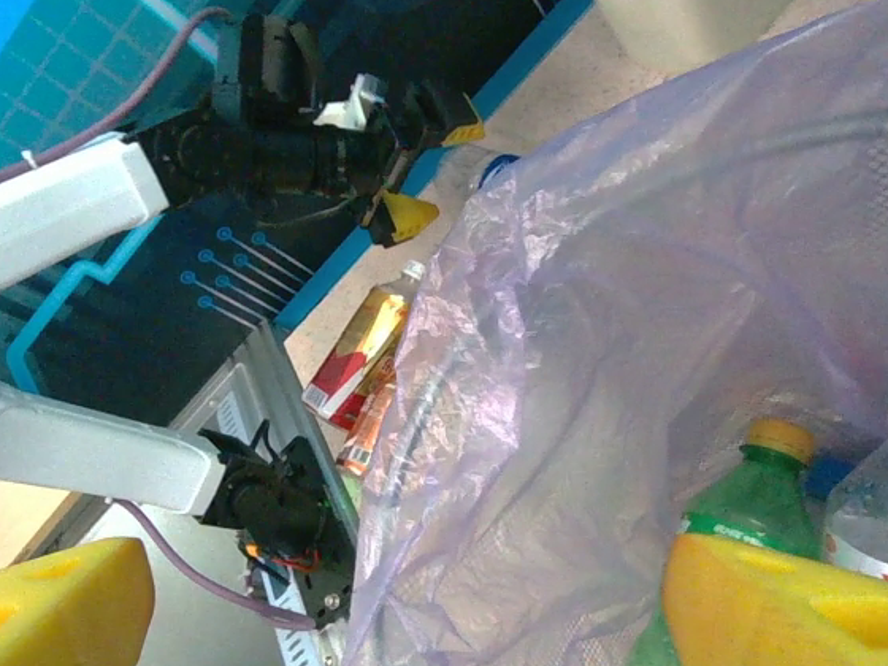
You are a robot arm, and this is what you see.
### To drag a cursor across this photo from the pale bottle located at [871, 512] to the green bottle located at [736, 506], which way would you move the mouse, right or left?
left

### If a horizontal line sweeps down the photo from its top edge, which would it touch first, the purple liner located at [601, 349] or the green bottle located at [736, 506]?
the purple liner

### Which side should I shove the pale bottle located at [871, 512] from, left or right, so it slides out of the frame across the more distant side edge?
right

### If a tool sweeps the green bottle located at [736, 506] rightward in the camera image, does the green bottle located at [736, 506] get closer to the purple liner located at [601, 349]?
no

### To bring the purple liner located at [601, 349] within the gripper's grasp, should the gripper travel toward the camera image's left side?
no

